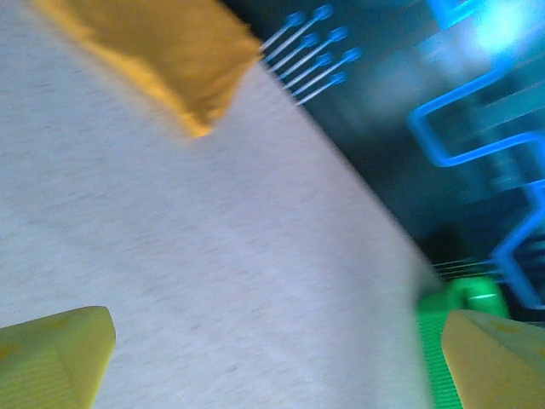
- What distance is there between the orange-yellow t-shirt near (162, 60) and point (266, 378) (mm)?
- ~385 millimetres
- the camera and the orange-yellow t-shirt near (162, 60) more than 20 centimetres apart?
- Yes
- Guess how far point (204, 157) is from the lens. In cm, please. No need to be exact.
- Point (204, 157) sits about 41 centimetres away.
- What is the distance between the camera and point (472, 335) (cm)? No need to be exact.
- Roughly 8 centimetres from the viewpoint.
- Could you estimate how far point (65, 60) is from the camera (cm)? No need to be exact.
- It's roughly 33 centimetres from the lens.
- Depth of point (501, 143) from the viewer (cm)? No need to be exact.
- Depth: 52 centimetres.
